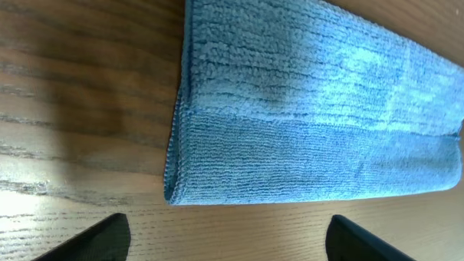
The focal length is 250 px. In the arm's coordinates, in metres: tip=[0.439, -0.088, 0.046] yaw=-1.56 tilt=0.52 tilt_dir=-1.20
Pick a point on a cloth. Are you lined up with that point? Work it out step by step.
Cloth: at (321, 110)
Spot straight below the gripper: (184, 181)
Offset right in the picture: about 0.096 m
Offset up in the picture: about 0.031 m
Picture right, in the arm's axes = (cos(yaw), sin(yaw)) = (cos(-1.56), sin(-1.56)) = (0.011, -1.000)
Picture up, in the arm's axes = (-sin(yaw), cos(yaw)) = (1.000, 0.011)
Move = offset right * picture right + offset up * picture up = 0.096 * (0.011, -1.000) + 0.031 * (1.000, 0.011) = (0.032, -0.096) m
Target = tip + move = (0.439, -0.088) + (0.032, -0.096) = (0.471, -0.184) m
Length of the move = sqrt(0.032^2 + (-0.096)^2) = 0.101 m
Lined up (within 0.02 m)? 0.101 >= 0.02, so no
